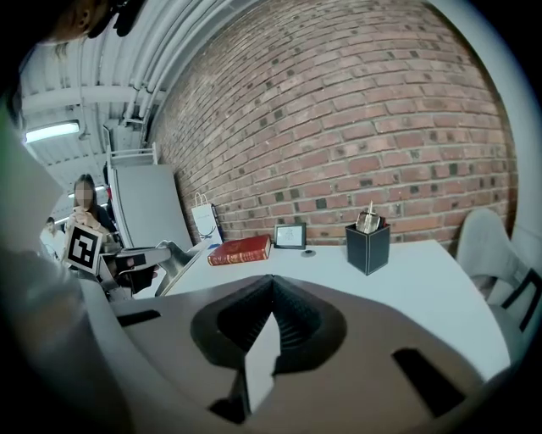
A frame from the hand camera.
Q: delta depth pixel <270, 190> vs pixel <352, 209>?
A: The range offset of pixel <270, 190> beyond pixel <352, 209> is 15.7 cm.
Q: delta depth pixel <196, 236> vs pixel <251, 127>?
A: The range offset of pixel <196, 236> beyond pixel <251, 127> is 60.1 cm.
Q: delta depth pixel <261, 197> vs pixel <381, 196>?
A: The range offset of pixel <261, 197> beyond pixel <381, 196> is 25.9 cm.
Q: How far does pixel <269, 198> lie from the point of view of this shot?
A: The distance between the lens and pixel <269, 198> is 59.2 cm.
